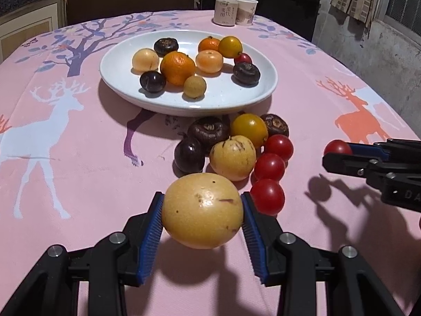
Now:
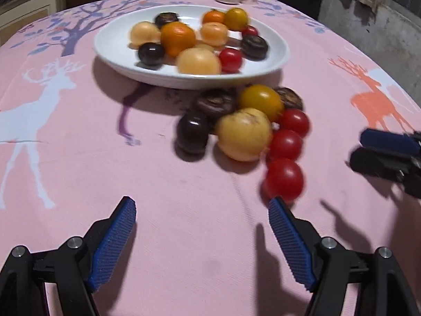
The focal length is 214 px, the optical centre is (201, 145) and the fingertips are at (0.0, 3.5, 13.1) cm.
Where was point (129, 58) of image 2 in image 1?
[133, 84]
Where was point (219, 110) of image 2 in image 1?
[212, 137]
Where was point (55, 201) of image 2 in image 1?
[69, 212]
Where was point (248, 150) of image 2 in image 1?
[236, 172]
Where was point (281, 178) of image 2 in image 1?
[264, 195]
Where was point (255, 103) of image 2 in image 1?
[243, 131]
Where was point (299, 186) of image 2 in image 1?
[279, 202]
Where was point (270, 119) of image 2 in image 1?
[256, 145]
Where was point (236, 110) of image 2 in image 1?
[227, 136]
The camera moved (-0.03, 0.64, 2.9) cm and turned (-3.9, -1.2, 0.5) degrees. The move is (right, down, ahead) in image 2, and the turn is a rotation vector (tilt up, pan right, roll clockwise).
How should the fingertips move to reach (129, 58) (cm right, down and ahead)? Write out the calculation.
Same point in image 1: (133, 84)
Lens distortion: too large to triangulate
Estimated depth ≈ 24.2 cm
Right of the camera ≈ -9.0 cm
Down from the camera ≈ -10.9 cm
Offset = (right, down, depth) - fingertips = (-9.0, -10.9, 24.2) - (0.0, 3.5, 13.1) = (-9.0, -14.4, 11.1) cm
Would closing now pinch that exact spot? no
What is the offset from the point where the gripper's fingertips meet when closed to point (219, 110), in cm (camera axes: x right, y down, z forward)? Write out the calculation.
Same point in image 1: (212, 137)
Lens distortion: small
Without the rotation = (212, 137) rotated by (3.9, 1.2, -0.5) degrees = (216, 122)
Parallax in y = 122 - 110 = 12 px
Pixels from centre = 122 - 145 = -23 px
Depth = (focal length * move down - pixels from centre * move ahead) / parallax = (214 * 0.64 - (-23) * 2.9) / 12 = (136.96 - (-66.7)) / 12 = 203.66 / 12 = 17.0 cm
Right of the camera = (x - centre x) * depth / focal length = (219 - 201) * 17.0 / 214 = 1.4 cm
Down from the camera = (y - centre y) * depth / focal length = (110 - 145) * 17.0 / 214 = -2.8 cm
Offset = (right, down, depth) - fingertips = (1.4, -2.8, 17.0) - (0.0, 3.5, 13.1) = (1.4, -6.3, 3.9) cm
Would closing now pinch that exact spot? no
